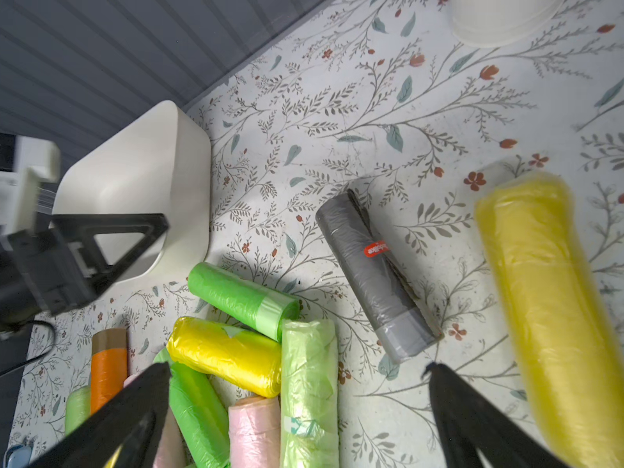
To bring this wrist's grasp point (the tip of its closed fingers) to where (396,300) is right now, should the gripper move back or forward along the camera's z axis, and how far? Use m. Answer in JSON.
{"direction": "forward", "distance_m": 0.118}

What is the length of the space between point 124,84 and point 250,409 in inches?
21.70

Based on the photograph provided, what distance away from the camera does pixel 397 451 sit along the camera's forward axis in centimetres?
22.4

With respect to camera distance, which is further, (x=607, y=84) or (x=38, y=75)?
(x=38, y=75)

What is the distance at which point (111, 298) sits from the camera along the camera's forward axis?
465 mm

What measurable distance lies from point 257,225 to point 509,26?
12.60 inches

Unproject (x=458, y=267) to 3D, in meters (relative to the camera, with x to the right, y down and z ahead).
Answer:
(0.127, 0.027, 0.235)

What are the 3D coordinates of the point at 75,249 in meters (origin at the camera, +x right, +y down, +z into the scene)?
(-0.172, 0.010, 0.184)

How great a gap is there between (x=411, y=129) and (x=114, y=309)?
1.770 ft

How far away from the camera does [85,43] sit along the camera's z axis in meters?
0.397

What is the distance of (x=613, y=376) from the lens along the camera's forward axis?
151 millimetres

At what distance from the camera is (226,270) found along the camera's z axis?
35.4cm

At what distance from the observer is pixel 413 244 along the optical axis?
0.257 meters

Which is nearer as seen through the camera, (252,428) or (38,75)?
(252,428)

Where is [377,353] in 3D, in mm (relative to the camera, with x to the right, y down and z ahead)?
(60, 103, 248)

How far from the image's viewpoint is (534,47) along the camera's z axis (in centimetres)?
25.0

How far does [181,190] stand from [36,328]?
0.566 metres

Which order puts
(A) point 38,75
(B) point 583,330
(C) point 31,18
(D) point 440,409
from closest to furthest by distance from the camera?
(D) point 440,409
(B) point 583,330
(C) point 31,18
(A) point 38,75

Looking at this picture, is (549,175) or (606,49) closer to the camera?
(549,175)

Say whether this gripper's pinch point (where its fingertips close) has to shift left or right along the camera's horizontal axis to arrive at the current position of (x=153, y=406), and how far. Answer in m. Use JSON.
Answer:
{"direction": "left", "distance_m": 0.048}

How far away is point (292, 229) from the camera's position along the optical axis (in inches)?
12.70

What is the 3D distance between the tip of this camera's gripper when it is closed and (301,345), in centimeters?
14.5

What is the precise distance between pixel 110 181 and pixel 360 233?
20.30 inches

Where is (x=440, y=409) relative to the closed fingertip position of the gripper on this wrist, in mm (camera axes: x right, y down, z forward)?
(47, 7, -3)

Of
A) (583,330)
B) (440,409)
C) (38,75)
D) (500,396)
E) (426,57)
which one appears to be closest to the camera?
(440,409)

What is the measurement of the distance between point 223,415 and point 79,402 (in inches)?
9.84

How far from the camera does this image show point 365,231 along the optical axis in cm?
24.2
